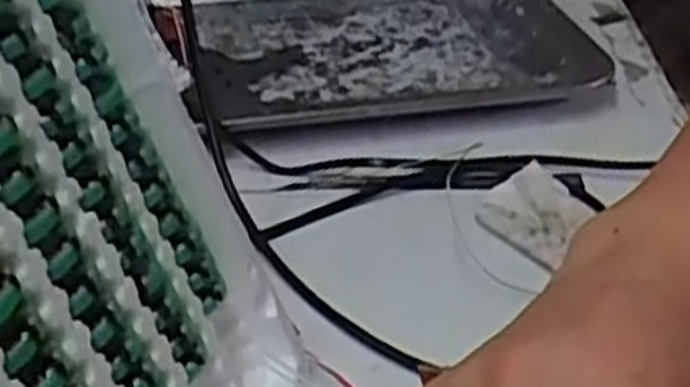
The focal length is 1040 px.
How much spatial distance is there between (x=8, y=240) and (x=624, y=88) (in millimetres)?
456

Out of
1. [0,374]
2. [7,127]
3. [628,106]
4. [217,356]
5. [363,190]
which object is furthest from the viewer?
[628,106]

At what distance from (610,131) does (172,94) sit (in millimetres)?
334

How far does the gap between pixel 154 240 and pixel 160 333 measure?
0.029 metres

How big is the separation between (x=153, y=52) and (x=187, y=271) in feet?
0.220

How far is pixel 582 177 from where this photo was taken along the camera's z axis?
1.678ft

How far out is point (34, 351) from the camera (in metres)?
0.222

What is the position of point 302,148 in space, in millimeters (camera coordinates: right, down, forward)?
(-22, -24, 547)

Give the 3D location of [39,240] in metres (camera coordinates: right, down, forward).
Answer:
(-0.069, 0.011, 0.239)

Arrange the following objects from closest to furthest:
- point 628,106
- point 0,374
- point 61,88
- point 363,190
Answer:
point 0,374 < point 61,88 < point 363,190 < point 628,106

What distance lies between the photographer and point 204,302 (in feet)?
1.074

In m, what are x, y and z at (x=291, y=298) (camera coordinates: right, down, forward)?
(-0.022, 0.044, 0.438)

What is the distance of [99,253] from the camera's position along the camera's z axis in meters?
0.268

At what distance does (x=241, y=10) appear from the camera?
712 mm

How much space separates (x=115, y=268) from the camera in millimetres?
275

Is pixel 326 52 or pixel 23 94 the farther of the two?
pixel 326 52

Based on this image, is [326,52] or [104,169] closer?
[104,169]

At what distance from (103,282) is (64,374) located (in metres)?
0.037

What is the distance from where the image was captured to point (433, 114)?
565 millimetres

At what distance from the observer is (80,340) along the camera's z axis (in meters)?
0.246

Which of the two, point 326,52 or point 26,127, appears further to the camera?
point 326,52

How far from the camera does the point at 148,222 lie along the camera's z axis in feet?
0.999
